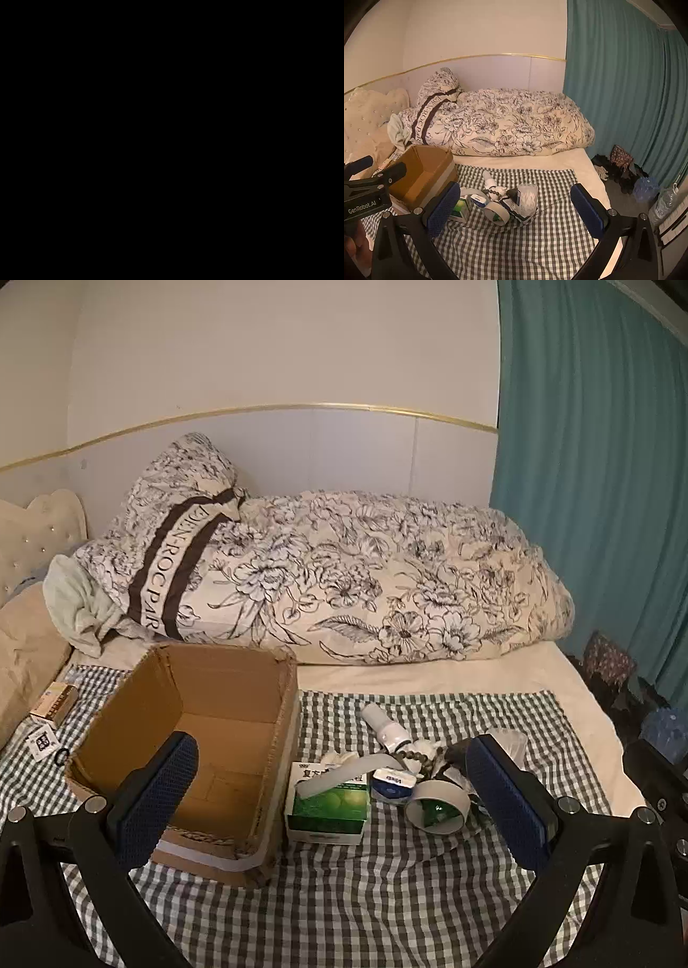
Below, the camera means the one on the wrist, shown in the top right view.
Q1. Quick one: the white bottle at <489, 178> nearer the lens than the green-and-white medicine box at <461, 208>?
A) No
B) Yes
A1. A

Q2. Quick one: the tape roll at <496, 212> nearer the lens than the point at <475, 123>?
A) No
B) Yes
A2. B

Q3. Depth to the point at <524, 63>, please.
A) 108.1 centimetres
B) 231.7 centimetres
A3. A

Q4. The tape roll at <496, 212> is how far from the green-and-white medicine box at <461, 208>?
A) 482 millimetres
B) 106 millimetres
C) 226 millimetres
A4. B

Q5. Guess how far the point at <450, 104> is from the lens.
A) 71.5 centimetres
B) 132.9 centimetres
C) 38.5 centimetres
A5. A

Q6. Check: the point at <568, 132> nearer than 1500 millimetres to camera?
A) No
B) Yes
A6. B

